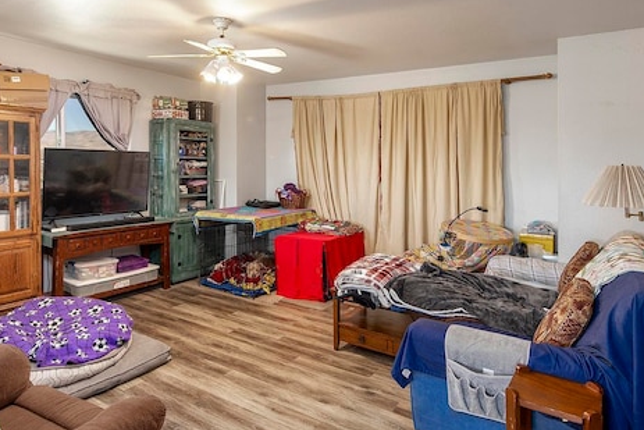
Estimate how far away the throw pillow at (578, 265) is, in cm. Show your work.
Edges: (599, 244), (557, 290)
Real size: about 39.5 cm
Apparent size = sqrt((599 - 557)^2 + (290 - 244)^2) = 62 px
Focal length: about 450 px
Distance from the camera = focal length * real size / apparent size = 450 * 39.5 / 62 = 286.7 cm
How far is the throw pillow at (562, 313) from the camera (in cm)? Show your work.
Edges: (586, 281), (542, 343)
Real size: about 32.1 cm
Apparent size = sqrt((586 - 542)^2 + (343 - 281)^2) = 76 px
Distance from the camera = focal length * real size / apparent size = 450 * 32.1 / 76 = 190.1 cm
